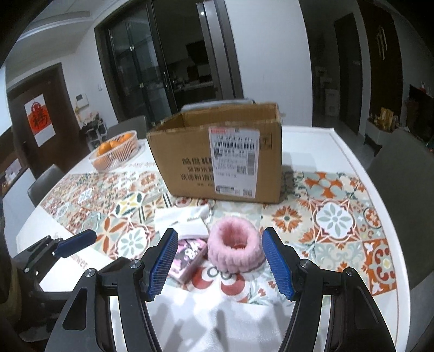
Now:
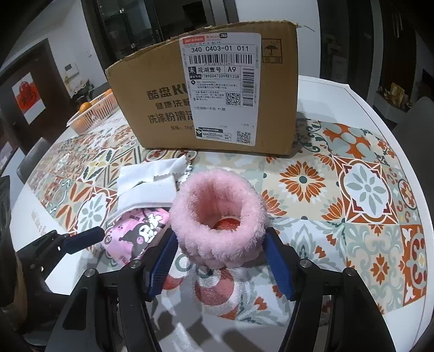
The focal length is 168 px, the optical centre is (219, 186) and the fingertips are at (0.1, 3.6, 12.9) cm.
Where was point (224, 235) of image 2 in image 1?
[239, 250]
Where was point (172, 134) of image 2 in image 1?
[198, 188]
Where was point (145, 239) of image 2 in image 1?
[190, 257]
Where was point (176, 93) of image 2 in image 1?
[203, 163]
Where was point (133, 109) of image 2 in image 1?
[169, 168]
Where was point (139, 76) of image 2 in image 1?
[177, 147]
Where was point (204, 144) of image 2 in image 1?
[220, 196]
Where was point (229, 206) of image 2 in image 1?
[240, 237]
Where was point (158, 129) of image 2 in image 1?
[187, 184]
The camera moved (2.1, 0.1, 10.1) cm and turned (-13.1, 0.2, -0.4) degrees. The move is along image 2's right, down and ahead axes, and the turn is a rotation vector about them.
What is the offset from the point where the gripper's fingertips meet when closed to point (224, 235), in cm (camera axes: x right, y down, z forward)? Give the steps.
Match in image 1: (239, 250)
Lens distortion: too large to triangulate
Estimated depth: about 9.8 cm
Right of the camera = (x - centre x) * depth / focal length = (224 - 219) * 9.8 / 168 = 0.3 cm
Down from the camera = (y - centre y) * depth / focal length = (235 - 186) * 9.8 / 168 = 2.9 cm
Offset = (right, down, depth) - fingertips = (0.3, 2.9, 9.8) - (0.1, 3.6, 12.9) = (0.2, -0.7, -3.1) cm
Is that point where the fingertips would close? maybe
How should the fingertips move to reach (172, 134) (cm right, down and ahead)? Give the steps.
Match in image 1: (198, 188)
Lens distortion: too large to triangulate
Estimated depth: about 21.0 cm
Right of the camera: about -6.3 cm
Down from the camera: about -6.9 cm
Offset = (right, down, depth) - fingertips = (-6.3, -6.9, 21.0) - (0.1, 3.6, 12.9) = (-6.4, -10.5, 8.1) cm
Is that point where the fingertips would close? no
